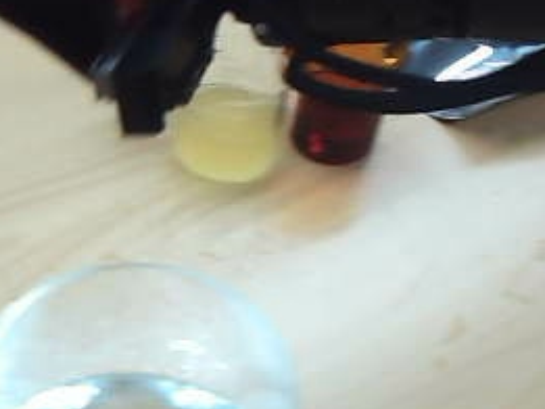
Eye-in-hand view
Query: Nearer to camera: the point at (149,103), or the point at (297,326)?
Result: the point at (149,103)
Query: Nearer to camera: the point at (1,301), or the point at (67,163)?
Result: the point at (1,301)
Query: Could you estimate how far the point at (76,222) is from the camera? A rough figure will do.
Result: about 19 in
